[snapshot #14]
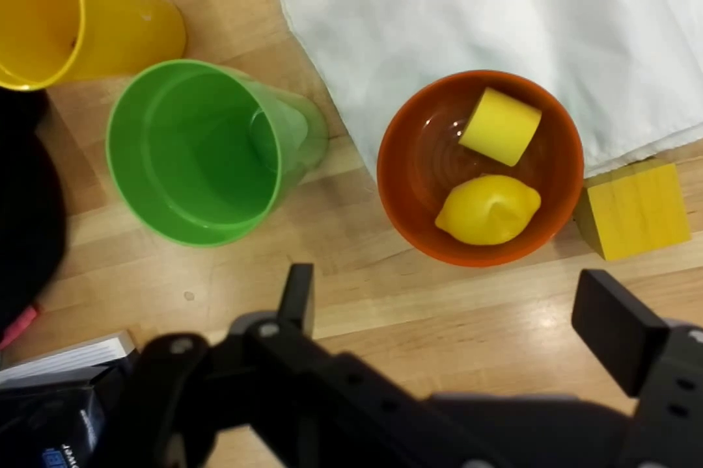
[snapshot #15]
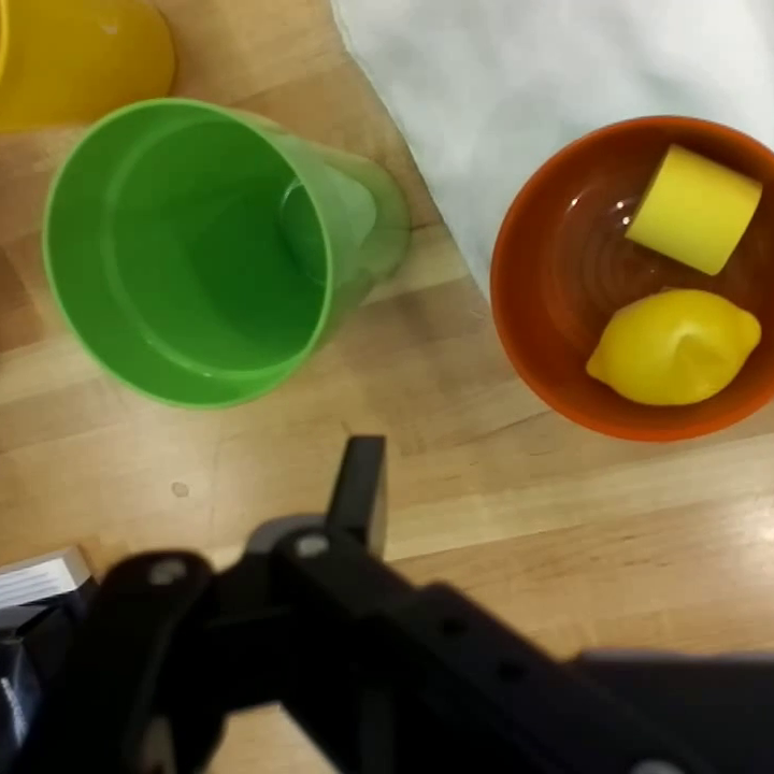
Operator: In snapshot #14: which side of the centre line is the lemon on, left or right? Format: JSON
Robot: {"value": "right"}
